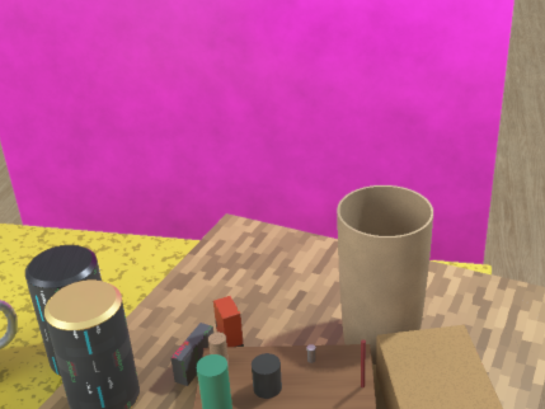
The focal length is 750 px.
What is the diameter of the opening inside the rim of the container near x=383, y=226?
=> 3.4 inches.
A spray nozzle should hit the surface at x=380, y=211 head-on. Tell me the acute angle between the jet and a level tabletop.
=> 1°.
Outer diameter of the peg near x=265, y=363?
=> 1.0 inches.
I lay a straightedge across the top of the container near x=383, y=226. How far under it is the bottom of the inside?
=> 6.1 inches.
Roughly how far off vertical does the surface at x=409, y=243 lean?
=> 0°.
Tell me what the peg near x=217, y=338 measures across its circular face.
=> 0.6 inches.
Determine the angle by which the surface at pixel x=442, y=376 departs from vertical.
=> 90°.
